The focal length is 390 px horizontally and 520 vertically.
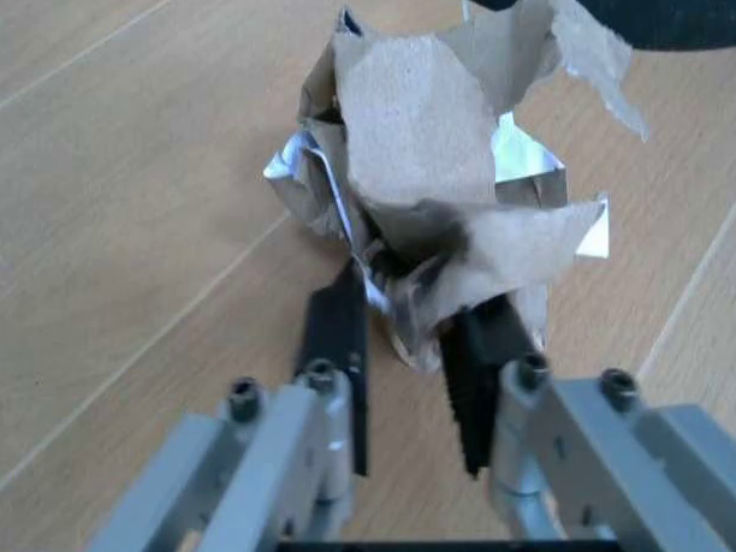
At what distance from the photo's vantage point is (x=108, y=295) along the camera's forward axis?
0.548ft

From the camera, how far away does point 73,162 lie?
7.52 inches

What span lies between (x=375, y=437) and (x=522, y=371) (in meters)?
0.07

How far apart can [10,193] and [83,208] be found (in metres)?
0.04

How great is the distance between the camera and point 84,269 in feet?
0.56

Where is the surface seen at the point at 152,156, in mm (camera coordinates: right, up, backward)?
(-109, 45, -194)

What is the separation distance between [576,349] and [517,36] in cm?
10.1

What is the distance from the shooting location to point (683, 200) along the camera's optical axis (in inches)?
7.79

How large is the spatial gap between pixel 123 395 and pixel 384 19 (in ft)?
0.67

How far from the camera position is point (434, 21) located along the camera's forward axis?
23.8 centimetres

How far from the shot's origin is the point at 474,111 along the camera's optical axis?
0.12 m

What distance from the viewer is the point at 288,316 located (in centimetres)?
16.7

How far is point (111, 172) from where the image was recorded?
190mm

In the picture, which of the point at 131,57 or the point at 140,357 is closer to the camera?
the point at 140,357

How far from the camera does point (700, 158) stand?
208mm

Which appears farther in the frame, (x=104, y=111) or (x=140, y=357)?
(x=104, y=111)

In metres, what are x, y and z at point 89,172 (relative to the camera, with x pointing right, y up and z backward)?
(-0.139, 0.039, -0.189)

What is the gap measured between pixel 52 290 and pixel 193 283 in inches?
2.43

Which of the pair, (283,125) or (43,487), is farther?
(283,125)

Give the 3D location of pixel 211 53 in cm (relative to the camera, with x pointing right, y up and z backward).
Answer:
(-9.0, 9.6, -22.2)

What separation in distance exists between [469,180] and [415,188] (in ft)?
0.05
